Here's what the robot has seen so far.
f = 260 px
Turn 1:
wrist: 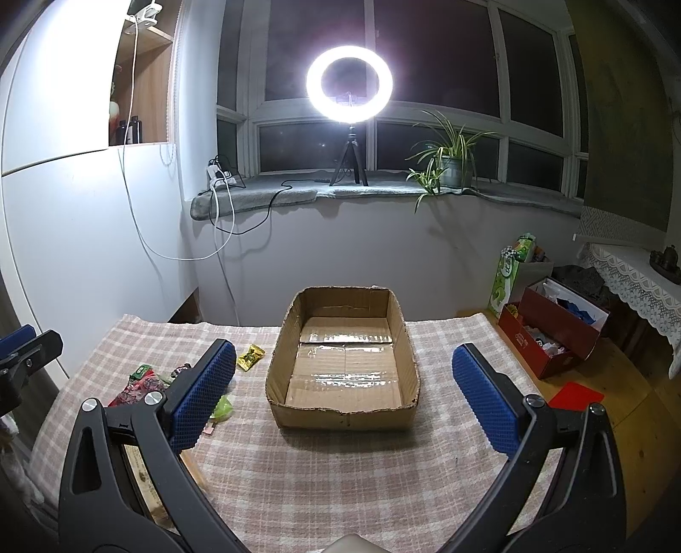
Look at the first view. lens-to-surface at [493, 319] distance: 83.6 cm
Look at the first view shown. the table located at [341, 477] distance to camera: 20.9 cm
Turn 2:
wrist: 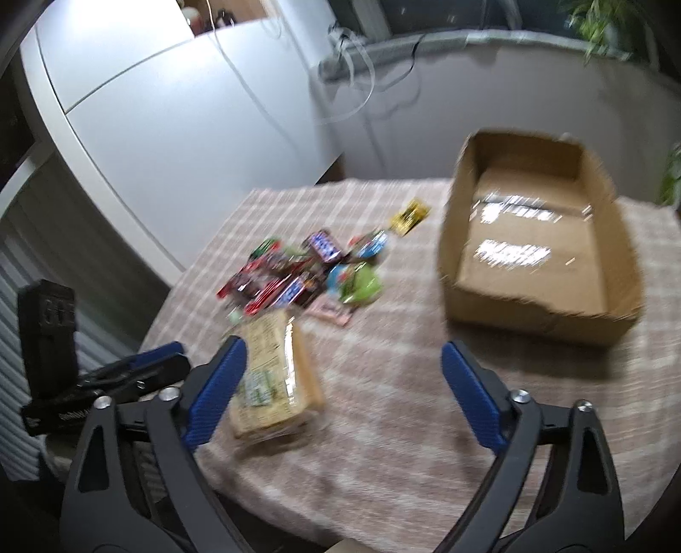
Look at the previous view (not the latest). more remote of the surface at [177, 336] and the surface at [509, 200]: the surface at [509, 200]
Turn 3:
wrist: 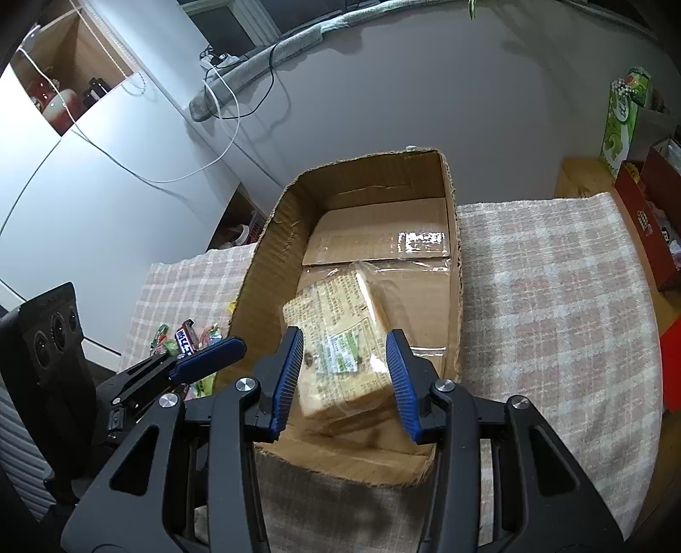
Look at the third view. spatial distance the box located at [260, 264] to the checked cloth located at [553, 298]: 25.9 cm
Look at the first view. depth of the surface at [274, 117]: 126.4 cm
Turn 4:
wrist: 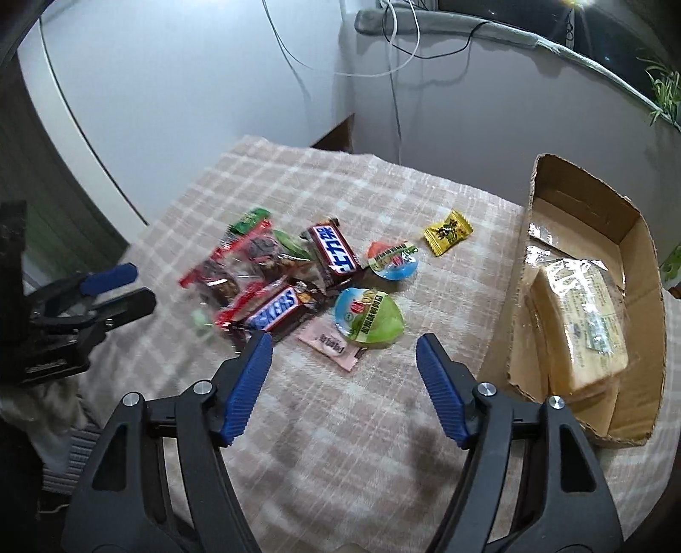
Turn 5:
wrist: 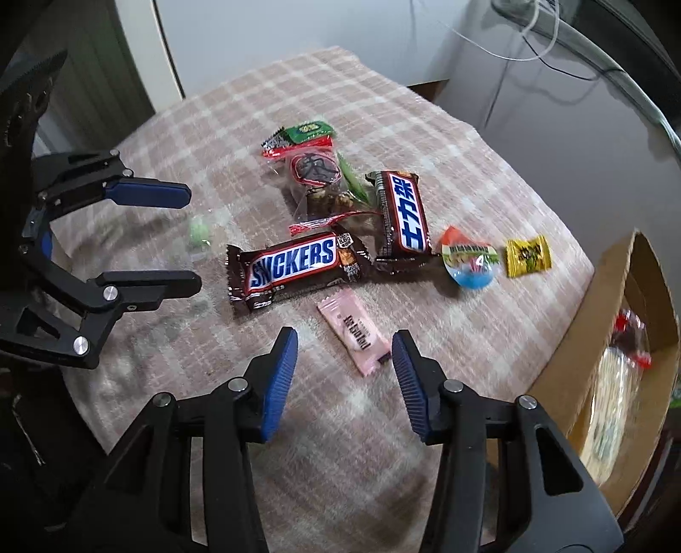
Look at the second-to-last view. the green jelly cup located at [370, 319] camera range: 17.8 cm
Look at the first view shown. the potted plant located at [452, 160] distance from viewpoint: 66.6 cm
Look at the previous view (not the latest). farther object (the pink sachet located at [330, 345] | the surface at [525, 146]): the surface at [525, 146]
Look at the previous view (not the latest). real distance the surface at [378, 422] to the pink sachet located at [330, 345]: 6.6 cm
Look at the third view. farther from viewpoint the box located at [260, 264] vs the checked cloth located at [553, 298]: the box
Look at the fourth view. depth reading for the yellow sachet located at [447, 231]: 22.1 cm
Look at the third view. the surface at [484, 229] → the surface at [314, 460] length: 23.2 cm
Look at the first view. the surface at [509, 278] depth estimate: 77.0 cm
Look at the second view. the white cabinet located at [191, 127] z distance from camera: 38.0 cm
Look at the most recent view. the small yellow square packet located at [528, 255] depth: 15.8 cm
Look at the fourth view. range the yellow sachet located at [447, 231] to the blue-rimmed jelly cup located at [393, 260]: 6.5 cm
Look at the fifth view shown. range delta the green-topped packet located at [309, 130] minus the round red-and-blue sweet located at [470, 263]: 4.7 cm
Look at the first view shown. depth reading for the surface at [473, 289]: 87.6 cm
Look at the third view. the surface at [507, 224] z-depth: 20.7 cm
